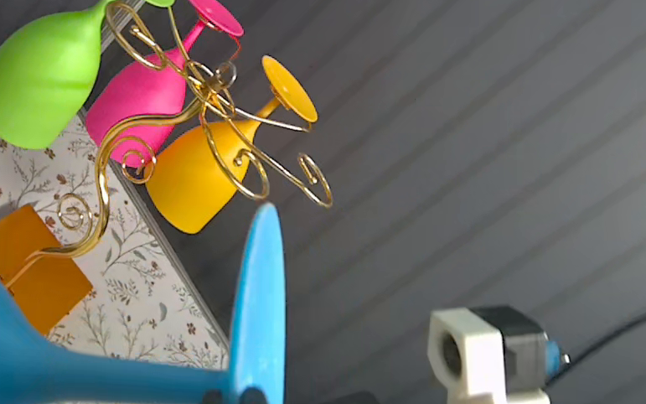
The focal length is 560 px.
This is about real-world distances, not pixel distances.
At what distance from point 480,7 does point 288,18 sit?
253 mm

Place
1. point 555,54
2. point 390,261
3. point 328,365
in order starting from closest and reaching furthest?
point 555,54 < point 390,261 < point 328,365

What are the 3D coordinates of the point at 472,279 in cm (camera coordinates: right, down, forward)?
(18.1, 8.4, 78.7)

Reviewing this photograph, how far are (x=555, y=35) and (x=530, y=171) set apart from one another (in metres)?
0.155

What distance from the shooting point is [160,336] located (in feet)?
2.370

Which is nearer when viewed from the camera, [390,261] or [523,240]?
[523,240]

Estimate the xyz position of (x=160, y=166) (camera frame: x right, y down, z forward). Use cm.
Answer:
(-16.4, -3.4, 54.8)

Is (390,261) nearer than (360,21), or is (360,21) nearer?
(360,21)

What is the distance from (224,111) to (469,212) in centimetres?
42.8

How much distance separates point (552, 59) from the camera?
711 mm

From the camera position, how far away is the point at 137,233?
0.787 m

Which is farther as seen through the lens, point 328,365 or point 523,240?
point 328,365

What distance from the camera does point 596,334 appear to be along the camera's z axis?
2.496 feet

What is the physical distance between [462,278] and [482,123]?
0.618ft

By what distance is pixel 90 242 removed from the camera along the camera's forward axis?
0.489m

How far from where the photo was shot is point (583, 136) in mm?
720

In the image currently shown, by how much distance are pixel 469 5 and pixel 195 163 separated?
0.411 m

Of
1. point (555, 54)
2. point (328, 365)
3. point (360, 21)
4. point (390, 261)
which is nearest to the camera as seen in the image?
point (555, 54)

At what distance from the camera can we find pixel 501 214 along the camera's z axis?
2.496 ft

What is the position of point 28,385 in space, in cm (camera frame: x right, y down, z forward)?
(-6.6, 3.8, 12.5)

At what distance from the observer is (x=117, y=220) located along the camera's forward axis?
0.766 m

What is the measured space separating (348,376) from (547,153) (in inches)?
15.28

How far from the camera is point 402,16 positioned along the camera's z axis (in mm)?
745
